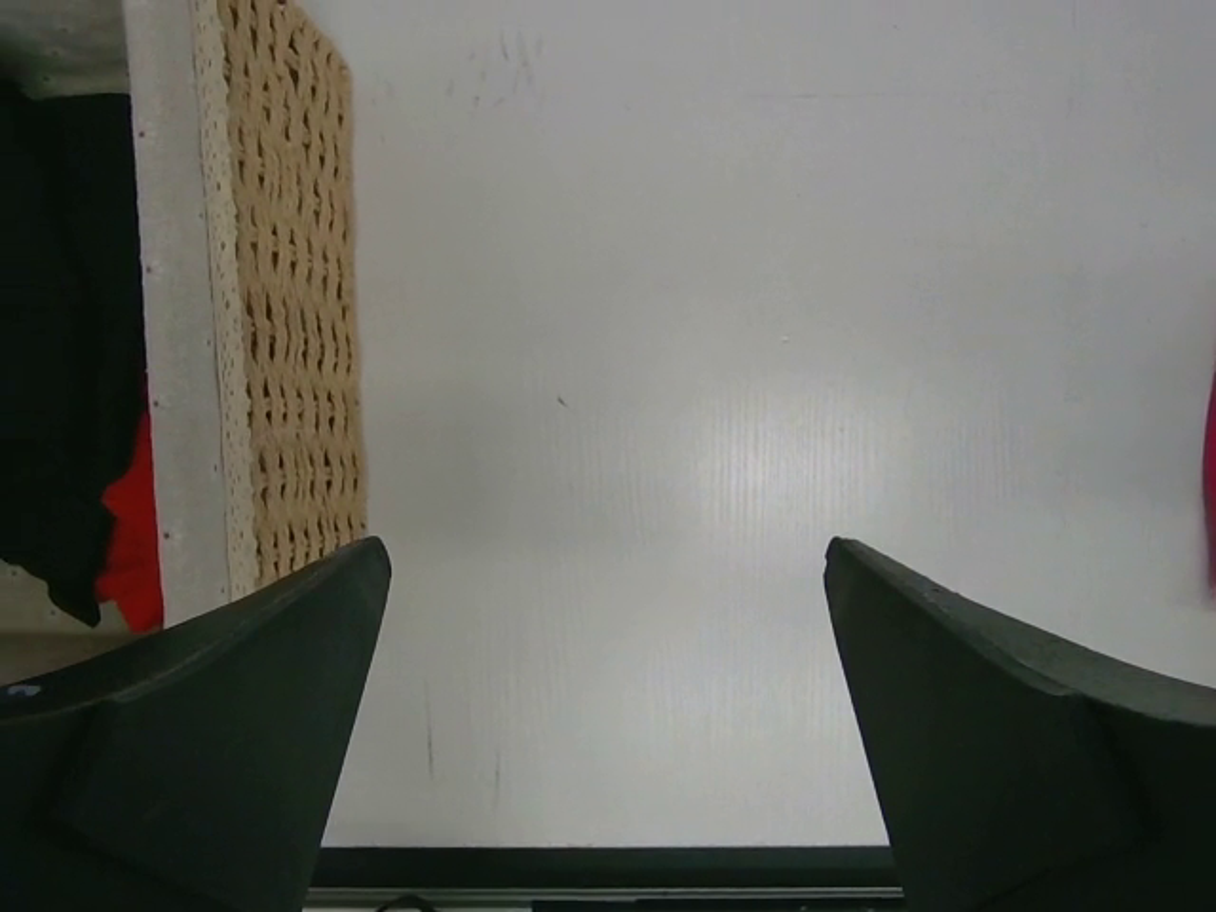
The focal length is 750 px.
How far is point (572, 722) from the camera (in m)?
0.45
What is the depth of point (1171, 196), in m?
0.42
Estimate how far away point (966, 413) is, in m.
0.43
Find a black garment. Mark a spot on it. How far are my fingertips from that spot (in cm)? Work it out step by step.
Where the fingertips would meet: at (604, 553), depth ~ 14.9 cm
Black garment: at (69, 227), depth ~ 37.1 cm
Forward = object depth - fingertip depth = 37.1 - 14.9 = 22.2 cm
Right of the fingertips ~ -27.2 cm
Down from the fingertips ~ -13.8 cm
Distance = sqrt(forward**2 + right**2 + down**2) = sqrt(22.2**2 + (-27.2)**2 + (-13.8)**2) = 37.7 cm
